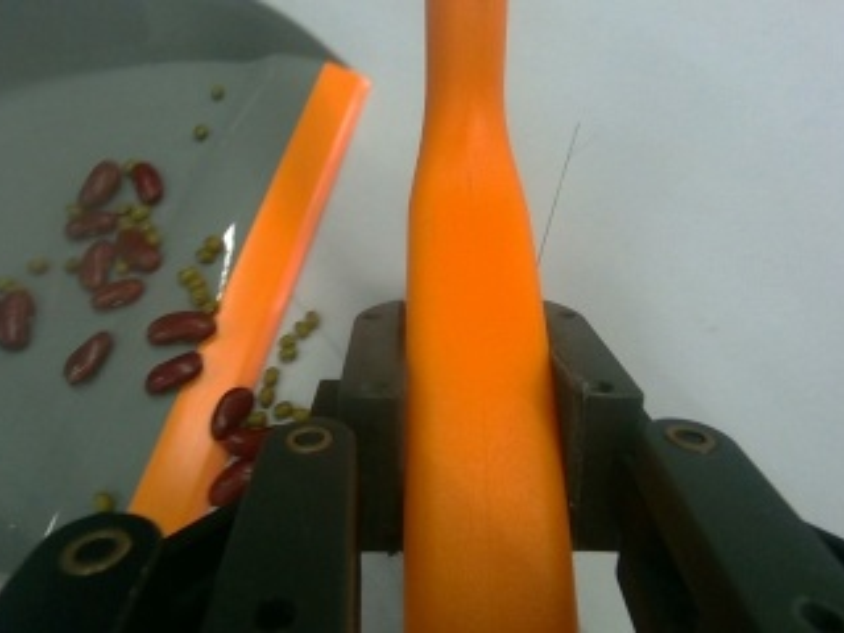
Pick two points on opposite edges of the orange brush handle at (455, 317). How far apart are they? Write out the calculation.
Actual size ≈ 2.2 cm
Edges: (408, 319), (542, 314)
Size in pixels = √((542 - 408)² + (319 - 314)²) = 134 px
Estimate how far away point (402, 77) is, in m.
0.208
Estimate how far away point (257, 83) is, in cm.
20.6
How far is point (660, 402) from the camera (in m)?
0.158
